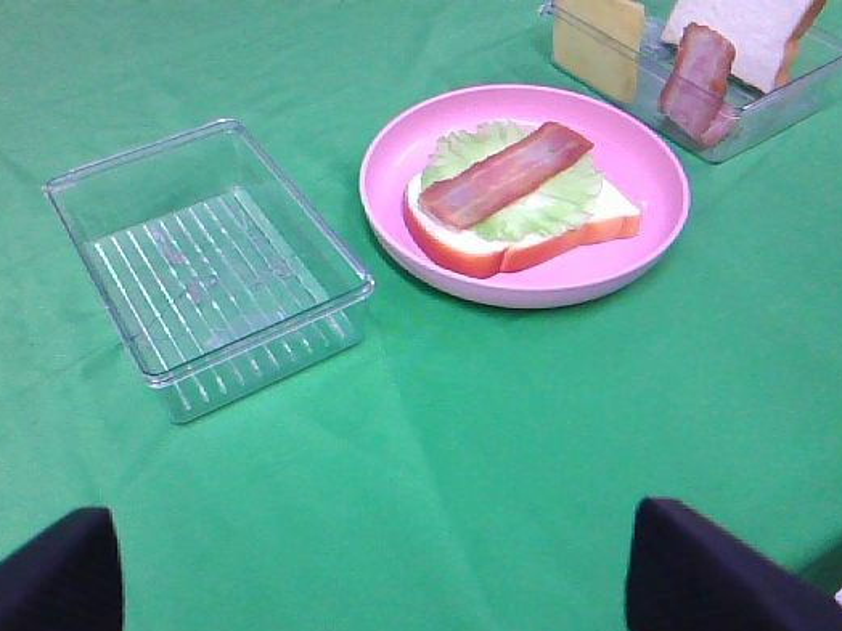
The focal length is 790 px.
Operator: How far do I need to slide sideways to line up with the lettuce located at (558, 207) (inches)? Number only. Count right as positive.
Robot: 4.9
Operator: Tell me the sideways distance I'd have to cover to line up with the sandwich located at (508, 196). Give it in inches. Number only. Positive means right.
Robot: 3.7
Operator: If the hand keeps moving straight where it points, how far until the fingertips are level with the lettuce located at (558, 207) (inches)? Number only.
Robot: 15.7
